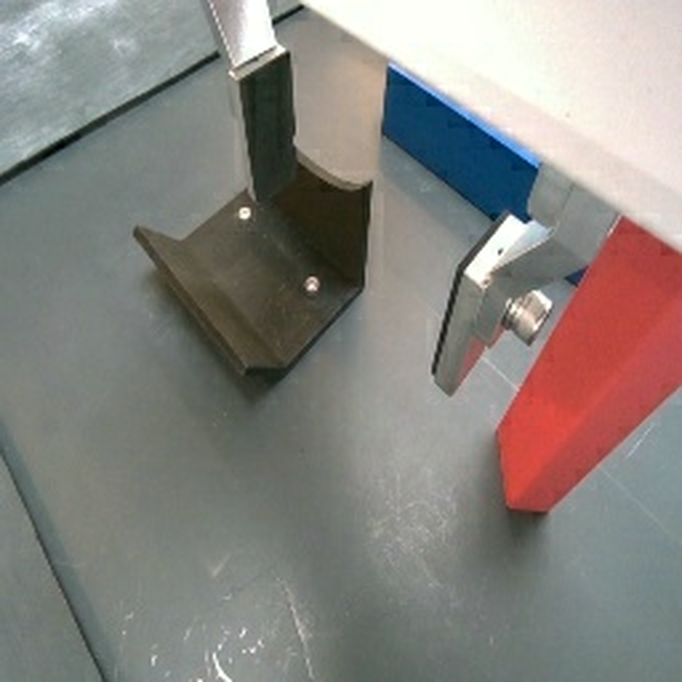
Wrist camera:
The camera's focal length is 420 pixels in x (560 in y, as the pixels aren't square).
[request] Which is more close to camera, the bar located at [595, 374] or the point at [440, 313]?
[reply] The bar located at [595, 374]
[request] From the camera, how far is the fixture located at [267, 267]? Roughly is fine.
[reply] About 30 cm
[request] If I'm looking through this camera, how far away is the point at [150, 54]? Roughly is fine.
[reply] About 40 cm
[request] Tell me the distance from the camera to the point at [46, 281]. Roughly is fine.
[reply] About 31 cm
